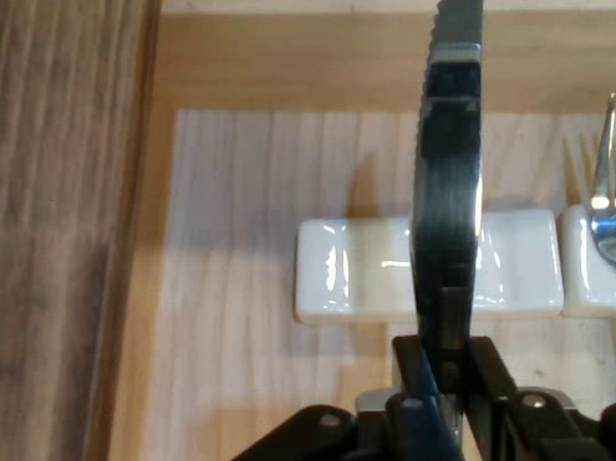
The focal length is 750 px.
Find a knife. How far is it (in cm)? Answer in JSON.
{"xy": [448, 188], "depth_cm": 15.6}
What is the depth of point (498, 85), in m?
0.30
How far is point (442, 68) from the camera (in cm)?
15.2
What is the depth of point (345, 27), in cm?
26.1
